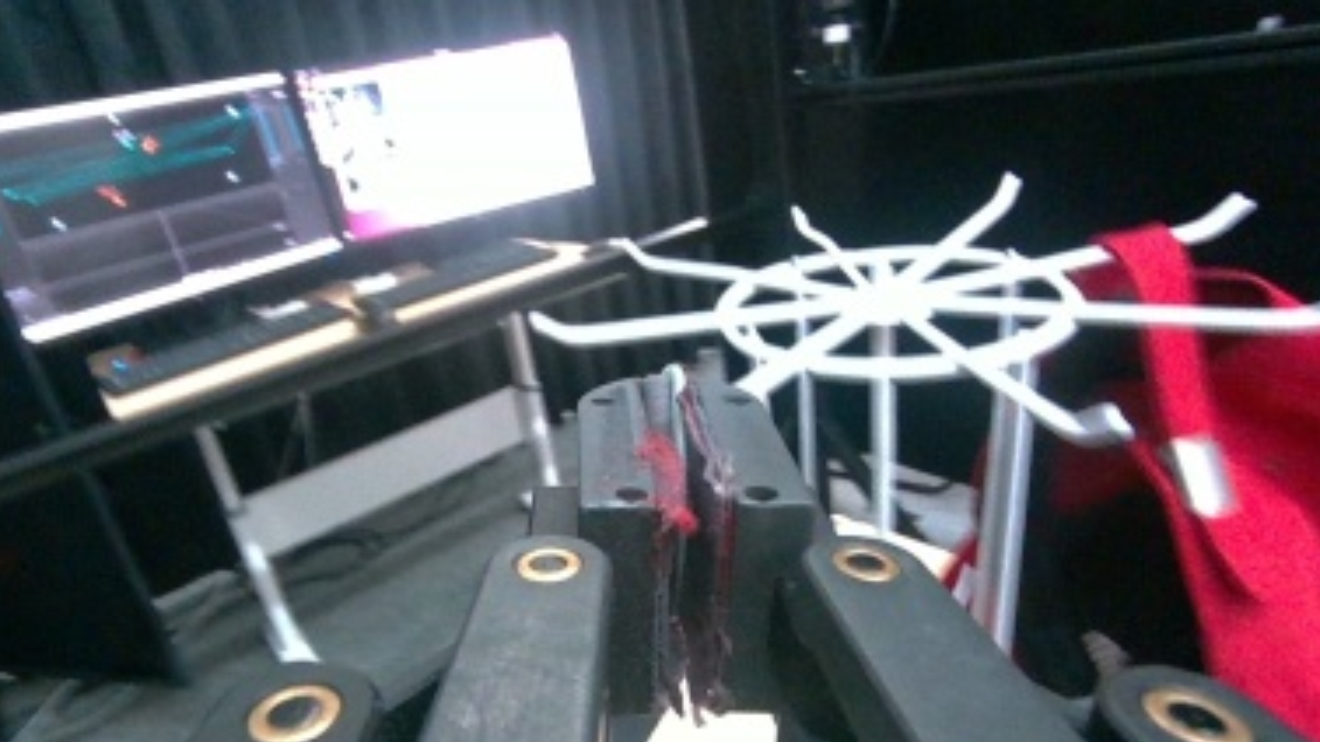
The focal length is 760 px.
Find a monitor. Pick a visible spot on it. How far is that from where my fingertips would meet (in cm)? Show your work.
Where the fingertips would meet: at (656, 471), depth ≈ 11.4 cm
Monitor: at (141, 197), depth ≈ 135.4 cm
Ahead = object depth − fingertip depth = 135.4 − 11.4 = 124.0 cm
Right of the fingertips ≈ -81.7 cm
Down from the fingertips ≈ -40.9 cm
Distance = √(ahead² + right² + down²) = √(124.0² + (-81.7)² + (-40.9)²) = 154.0 cm
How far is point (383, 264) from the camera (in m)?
1.789
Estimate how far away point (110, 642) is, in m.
1.536
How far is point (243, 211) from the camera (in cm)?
146.6
